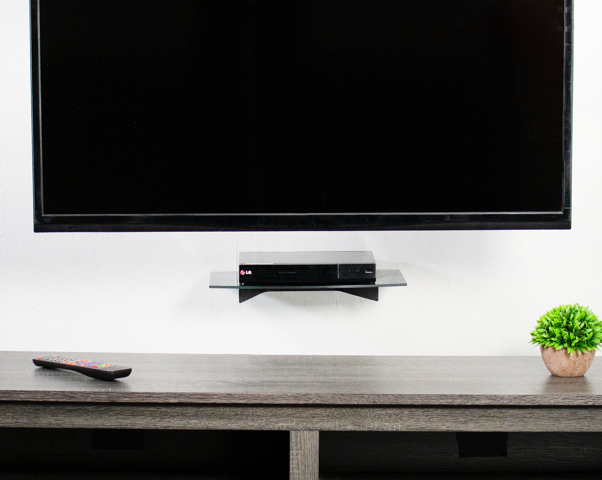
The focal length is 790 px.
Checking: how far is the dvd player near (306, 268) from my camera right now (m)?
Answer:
1.530
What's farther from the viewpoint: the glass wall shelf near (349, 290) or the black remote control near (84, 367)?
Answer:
glass wall shelf
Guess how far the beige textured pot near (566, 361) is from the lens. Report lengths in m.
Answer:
1.444
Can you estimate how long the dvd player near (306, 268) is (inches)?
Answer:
10.5
